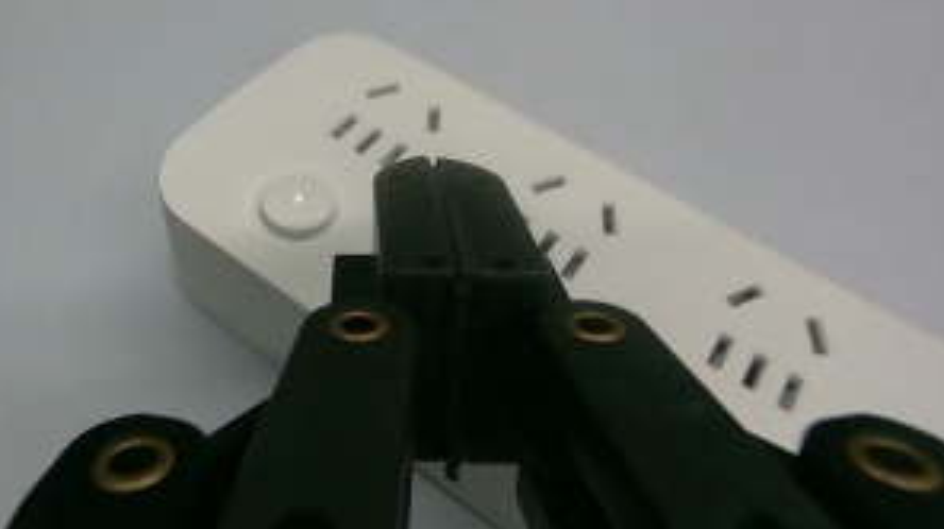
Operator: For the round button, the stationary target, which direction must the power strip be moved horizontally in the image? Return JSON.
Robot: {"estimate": "left"}
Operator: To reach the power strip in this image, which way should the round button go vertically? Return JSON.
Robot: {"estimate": "down"}
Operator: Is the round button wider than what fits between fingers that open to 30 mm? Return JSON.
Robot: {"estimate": false}
